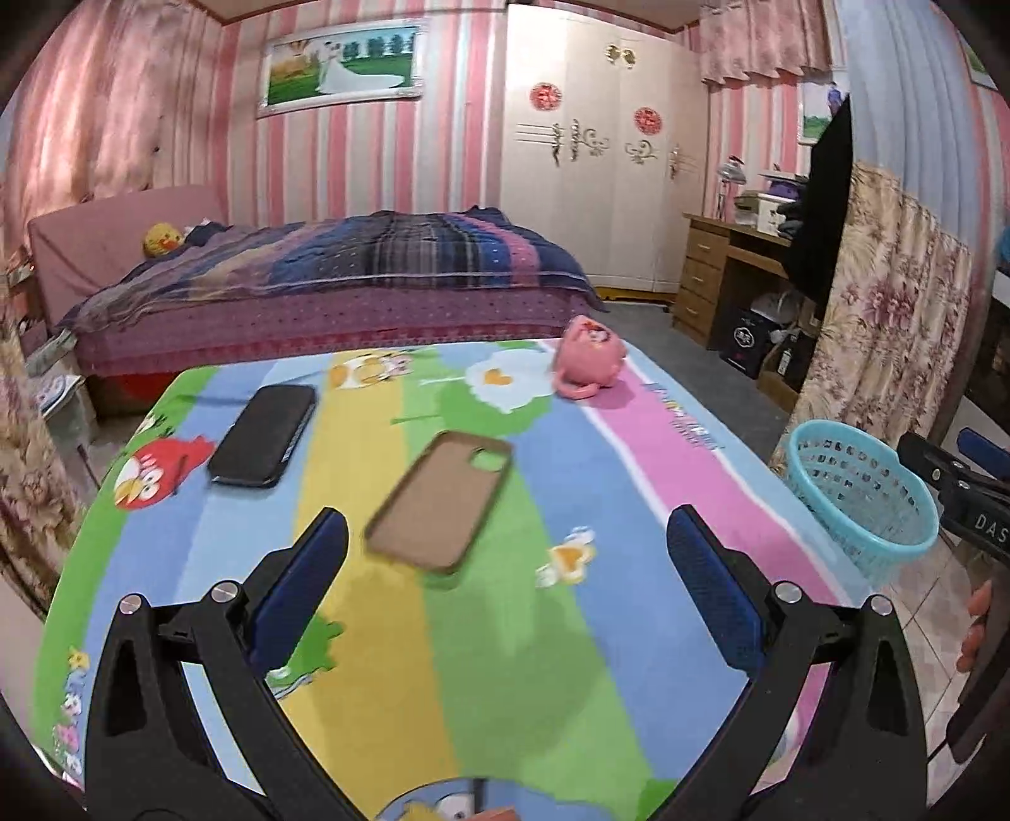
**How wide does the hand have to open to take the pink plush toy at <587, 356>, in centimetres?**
8.0 cm

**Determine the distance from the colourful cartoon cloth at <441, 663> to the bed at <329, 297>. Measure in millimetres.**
1082 mm

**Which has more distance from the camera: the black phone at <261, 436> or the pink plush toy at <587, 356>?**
The pink plush toy

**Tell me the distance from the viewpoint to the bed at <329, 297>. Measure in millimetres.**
1038 mm

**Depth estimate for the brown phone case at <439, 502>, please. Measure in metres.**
0.291 m

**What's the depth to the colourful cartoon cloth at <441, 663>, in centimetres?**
18.4 cm

